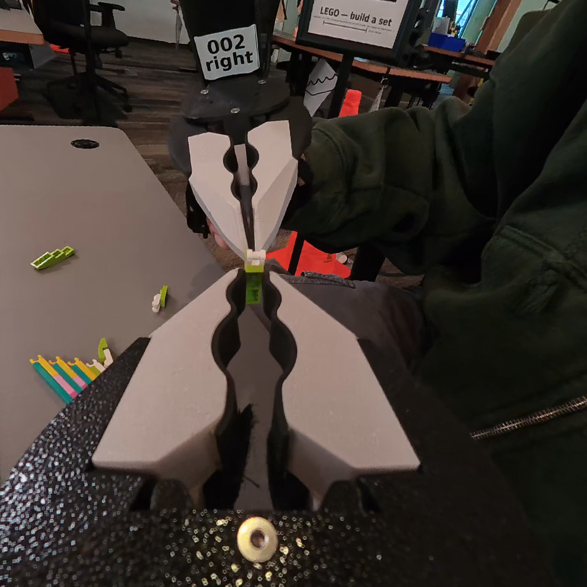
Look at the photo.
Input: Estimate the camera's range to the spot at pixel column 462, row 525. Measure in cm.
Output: ~5.7 cm
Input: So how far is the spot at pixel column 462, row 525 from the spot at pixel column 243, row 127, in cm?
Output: ~22.2 cm
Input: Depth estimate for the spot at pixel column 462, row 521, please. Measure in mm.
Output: ~58 mm
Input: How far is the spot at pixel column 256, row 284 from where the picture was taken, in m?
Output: ~0.142 m
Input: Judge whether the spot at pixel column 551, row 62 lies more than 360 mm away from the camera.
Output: no
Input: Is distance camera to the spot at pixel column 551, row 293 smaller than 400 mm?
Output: yes
